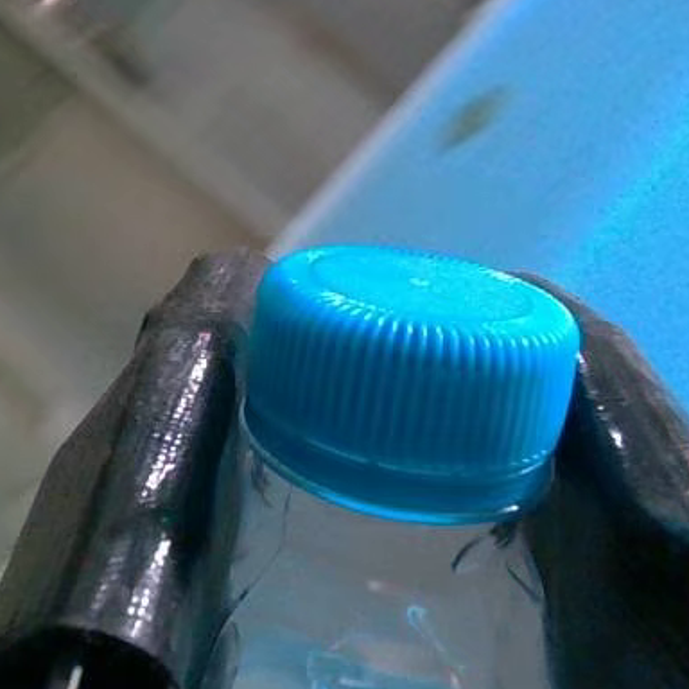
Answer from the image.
**Question:** Can the hand, opened 6.8 cm, get around the blue cap near (411,372)? Write 1 for yes and 0 for no.
**Answer:** 1

